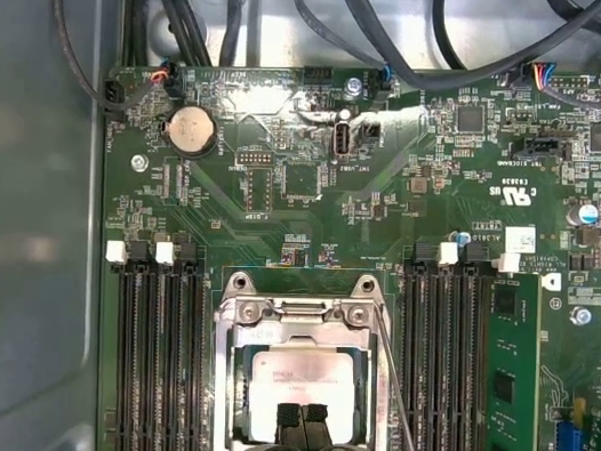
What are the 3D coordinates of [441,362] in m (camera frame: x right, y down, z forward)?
(0.060, 0.059, 0.195)

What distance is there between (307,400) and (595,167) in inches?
6.32

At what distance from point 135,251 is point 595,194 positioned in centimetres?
19.9

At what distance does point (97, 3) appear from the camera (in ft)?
0.643

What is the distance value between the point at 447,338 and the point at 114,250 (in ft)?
0.473

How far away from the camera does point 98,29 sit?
0.197m

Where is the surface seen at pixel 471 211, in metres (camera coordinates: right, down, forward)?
(0.074, -0.006, 0.202)

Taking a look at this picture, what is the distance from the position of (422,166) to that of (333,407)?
110 millimetres

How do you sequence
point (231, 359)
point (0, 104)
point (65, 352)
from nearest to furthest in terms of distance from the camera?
point (0, 104) < point (65, 352) < point (231, 359)

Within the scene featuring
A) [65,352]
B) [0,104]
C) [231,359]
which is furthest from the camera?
[231,359]

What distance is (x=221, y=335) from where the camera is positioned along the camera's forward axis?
194 millimetres

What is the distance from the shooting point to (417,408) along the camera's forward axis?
0.194 meters

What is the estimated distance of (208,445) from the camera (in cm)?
19.1

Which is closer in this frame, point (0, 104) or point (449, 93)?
point (0, 104)

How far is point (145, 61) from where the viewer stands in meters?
0.219

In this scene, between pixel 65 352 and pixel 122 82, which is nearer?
pixel 65 352

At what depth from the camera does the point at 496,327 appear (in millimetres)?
186

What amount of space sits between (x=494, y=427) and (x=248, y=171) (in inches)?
5.83

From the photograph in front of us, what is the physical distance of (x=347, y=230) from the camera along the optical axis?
0.658ft

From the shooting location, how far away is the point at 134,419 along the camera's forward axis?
19.2 cm

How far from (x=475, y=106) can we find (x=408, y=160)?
0.038m

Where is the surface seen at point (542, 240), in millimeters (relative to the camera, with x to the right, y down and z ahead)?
(105, 7, 202)

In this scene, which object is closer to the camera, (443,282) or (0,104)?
(0,104)
